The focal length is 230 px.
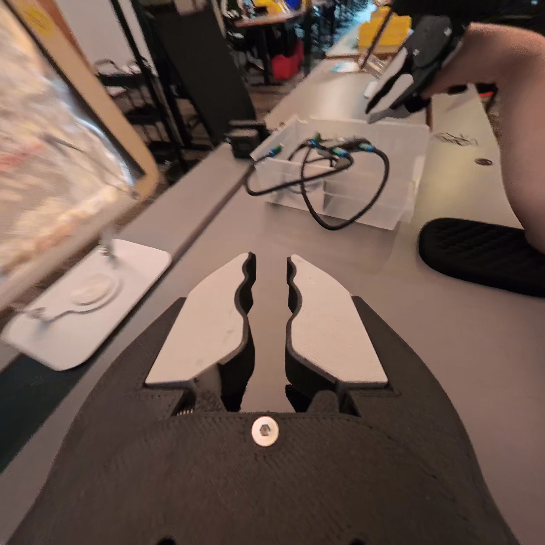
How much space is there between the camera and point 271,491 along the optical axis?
0.042 metres

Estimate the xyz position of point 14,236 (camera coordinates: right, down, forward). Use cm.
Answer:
(-25.1, -3.5, 22.2)

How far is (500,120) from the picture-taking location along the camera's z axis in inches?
12.87

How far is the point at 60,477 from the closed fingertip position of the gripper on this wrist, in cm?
11.8

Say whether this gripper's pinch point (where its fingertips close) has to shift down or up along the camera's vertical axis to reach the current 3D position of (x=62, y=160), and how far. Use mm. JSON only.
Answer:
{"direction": "up", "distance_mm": 114}

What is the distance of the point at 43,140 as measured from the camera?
240 millimetres

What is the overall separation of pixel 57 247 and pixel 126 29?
1.862m

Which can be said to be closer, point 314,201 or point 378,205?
point 378,205

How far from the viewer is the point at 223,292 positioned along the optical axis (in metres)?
0.097

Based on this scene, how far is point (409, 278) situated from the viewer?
1.147 feet

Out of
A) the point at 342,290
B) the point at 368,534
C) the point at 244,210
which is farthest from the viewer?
the point at 244,210

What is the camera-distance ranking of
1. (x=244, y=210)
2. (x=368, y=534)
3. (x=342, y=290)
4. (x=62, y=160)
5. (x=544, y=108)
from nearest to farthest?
(x=368, y=534)
(x=342, y=290)
(x=62, y=160)
(x=544, y=108)
(x=244, y=210)

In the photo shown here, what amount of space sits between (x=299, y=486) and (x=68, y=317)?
1.456ft

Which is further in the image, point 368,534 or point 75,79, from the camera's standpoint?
point 75,79

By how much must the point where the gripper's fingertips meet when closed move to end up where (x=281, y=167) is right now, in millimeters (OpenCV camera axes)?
(16, -181, 270)

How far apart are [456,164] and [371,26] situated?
1.596 metres

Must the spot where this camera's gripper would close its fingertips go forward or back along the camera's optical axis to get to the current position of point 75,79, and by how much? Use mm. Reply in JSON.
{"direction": "forward", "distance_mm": 120}

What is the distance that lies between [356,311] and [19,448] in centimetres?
39.5

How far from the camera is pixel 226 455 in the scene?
0.046m

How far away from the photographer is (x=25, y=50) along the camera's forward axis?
22.8 cm

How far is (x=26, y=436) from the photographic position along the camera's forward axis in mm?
258

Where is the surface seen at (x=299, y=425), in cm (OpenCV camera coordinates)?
(0.6, 3.4, 5.1)

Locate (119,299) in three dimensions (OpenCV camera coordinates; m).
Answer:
(-0.245, 0.042, 0.366)

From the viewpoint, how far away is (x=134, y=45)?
54.78 inches

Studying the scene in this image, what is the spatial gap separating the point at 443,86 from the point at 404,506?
48.7cm

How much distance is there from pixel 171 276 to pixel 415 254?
0.411 metres

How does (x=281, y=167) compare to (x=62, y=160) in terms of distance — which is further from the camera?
(x=281, y=167)
